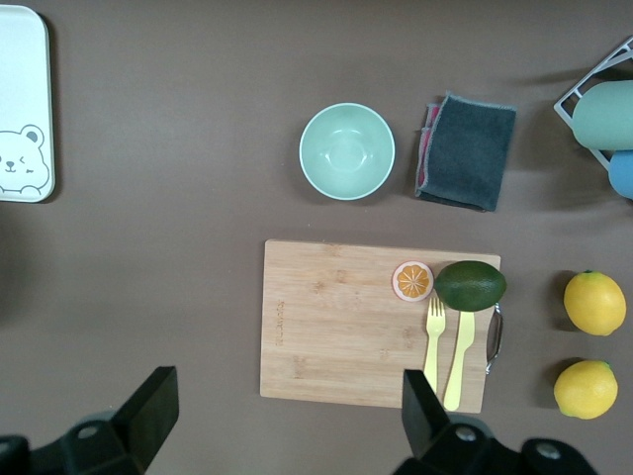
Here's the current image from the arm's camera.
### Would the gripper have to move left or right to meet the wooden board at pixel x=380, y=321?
right

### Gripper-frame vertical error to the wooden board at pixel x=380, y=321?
10.1 cm down

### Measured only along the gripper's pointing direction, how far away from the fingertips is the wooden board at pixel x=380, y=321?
about 37.2 cm

